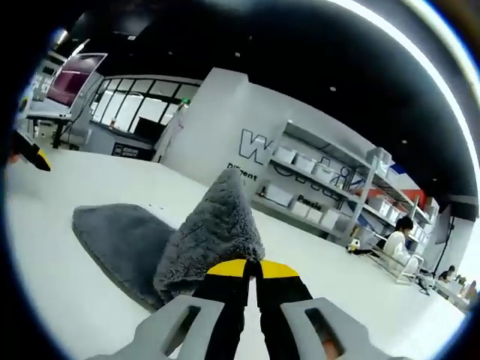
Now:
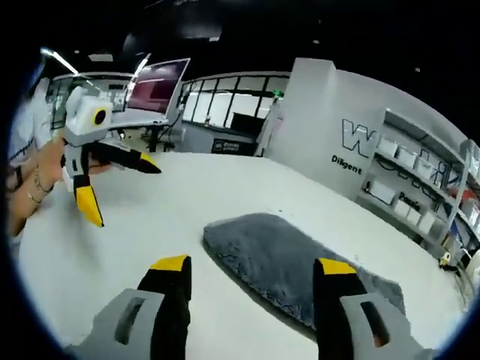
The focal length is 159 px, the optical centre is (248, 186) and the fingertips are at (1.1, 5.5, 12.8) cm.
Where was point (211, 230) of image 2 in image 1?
[79, 211]
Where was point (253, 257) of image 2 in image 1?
[107, 236]
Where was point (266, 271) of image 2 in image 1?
[115, 248]
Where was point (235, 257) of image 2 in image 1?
[91, 234]
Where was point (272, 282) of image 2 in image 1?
[118, 258]
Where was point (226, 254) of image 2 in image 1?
[85, 231]
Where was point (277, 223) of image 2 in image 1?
[141, 213]
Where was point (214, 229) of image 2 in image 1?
[82, 210]
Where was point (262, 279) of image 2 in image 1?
[109, 254]
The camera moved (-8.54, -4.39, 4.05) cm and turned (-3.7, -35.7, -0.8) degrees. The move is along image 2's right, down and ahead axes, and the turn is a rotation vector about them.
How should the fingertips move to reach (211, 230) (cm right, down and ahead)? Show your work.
Same point in image 1: (79, 211)
Lens distortion: too large to triangulate
Estimated depth ~ 23.7 cm
Right of the camera ~ -5.8 cm
Down from the camera ~ 6.8 cm
Offset = (right, down, depth) - fingertips = (-5.8, 6.8, 23.7) - (1.1, 5.5, 12.8) = (-6.9, 1.3, 10.9) cm
Between the fingers? no
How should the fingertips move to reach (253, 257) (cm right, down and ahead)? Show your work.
Same point in image 1: (107, 236)
Lens distortion: too large to triangulate
Estimated depth ~ 21.3 cm
Right of the camera ~ 0.8 cm
Down from the camera ~ 10.2 cm
Offset = (right, down, depth) - fingertips = (0.8, 10.2, 21.3) - (1.1, 5.5, 12.8) = (-0.3, 4.7, 8.5) cm
Between the fingers? no
